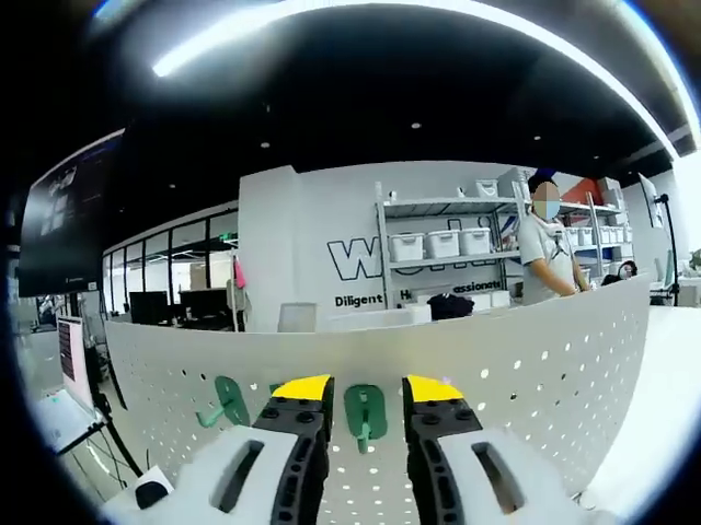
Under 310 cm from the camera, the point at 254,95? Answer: yes
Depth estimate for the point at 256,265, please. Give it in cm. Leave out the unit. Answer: 251.5
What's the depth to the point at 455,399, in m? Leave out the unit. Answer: 0.081
